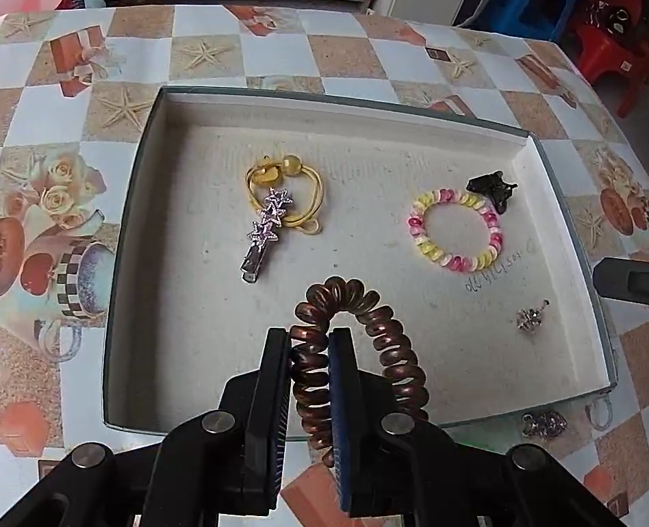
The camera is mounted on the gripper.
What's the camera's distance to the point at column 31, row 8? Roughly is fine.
0.56 m
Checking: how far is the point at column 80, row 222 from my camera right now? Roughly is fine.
0.23 m
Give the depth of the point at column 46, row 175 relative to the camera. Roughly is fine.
0.23 m
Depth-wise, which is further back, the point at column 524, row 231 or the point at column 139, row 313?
the point at column 524, row 231
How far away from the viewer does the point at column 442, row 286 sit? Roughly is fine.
0.26 m
